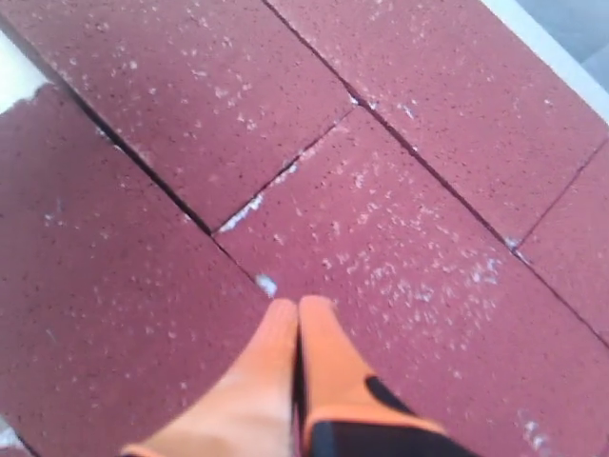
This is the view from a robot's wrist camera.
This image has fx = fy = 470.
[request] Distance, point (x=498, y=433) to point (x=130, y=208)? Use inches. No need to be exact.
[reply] The real-world distance between point (x=498, y=433) and point (x=130, y=208) is approximately 9 inches.
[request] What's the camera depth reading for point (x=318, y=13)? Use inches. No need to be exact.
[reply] Point (x=318, y=13) lies at roughly 11 inches from the camera.
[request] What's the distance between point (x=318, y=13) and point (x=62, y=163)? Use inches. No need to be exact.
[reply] The actual distance between point (x=318, y=13) and point (x=62, y=163) is close to 7 inches.
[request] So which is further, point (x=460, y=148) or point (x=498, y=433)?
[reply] Given point (x=460, y=148) and point (x=498, y=433), the farther one from the lens is point (x=460, y=148).
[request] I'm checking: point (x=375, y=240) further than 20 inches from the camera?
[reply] no
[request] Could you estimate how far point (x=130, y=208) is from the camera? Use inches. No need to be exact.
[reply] Point (x=130, y=208) is at a depth of 9 inches.
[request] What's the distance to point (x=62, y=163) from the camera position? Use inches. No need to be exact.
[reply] The camera's distance to point (x=62, y=163) comes out to 9 inches.
